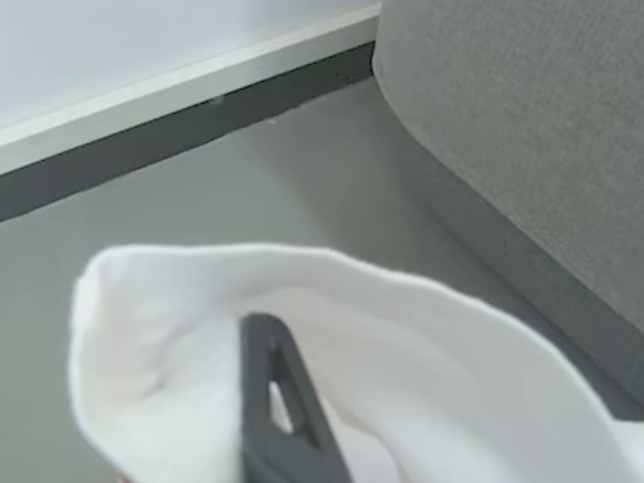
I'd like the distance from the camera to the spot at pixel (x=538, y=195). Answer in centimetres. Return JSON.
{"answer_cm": 39}
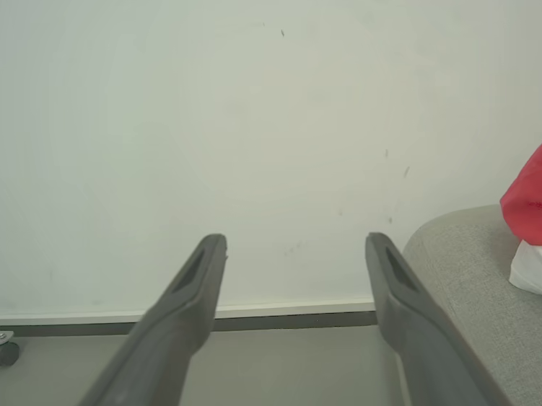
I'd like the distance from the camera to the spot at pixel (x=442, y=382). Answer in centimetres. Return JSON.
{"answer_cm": 6}
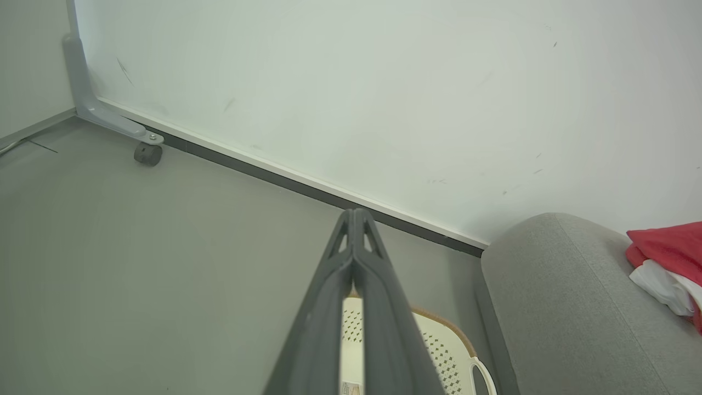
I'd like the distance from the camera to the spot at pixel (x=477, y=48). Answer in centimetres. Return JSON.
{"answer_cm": 52}
